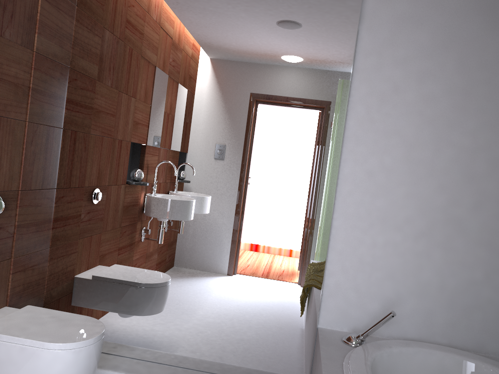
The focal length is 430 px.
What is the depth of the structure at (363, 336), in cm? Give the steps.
Endpoints: (343, 342), (396, 313)
Physical size ≈ 27.1 cm
Size in pixels = sqrt((396 - 343)^2 + (342 - 313)^2) = 60 px
Depth = focal length * physical size / size in pixels = 430 * 27.1 / 60 = 194.2 cm
